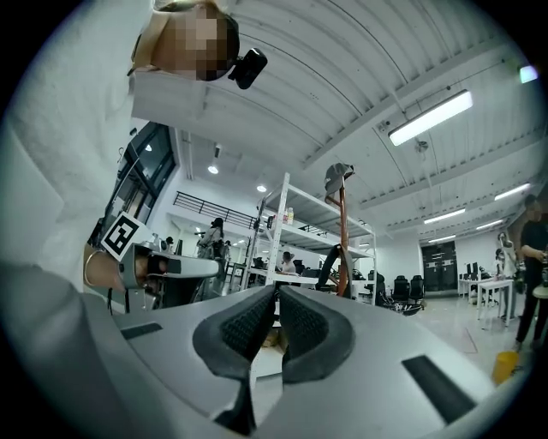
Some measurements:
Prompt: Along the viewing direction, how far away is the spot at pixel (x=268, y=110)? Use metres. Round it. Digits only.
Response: 1.42

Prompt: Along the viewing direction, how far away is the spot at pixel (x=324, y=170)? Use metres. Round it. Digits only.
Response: 2.26

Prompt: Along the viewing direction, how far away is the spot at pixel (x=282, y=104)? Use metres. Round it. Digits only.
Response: 1.32

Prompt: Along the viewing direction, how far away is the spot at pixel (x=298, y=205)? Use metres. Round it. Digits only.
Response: 1.57

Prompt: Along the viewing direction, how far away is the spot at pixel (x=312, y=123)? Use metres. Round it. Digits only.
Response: 1.50

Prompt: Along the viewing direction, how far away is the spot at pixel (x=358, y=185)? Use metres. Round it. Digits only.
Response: 2.43

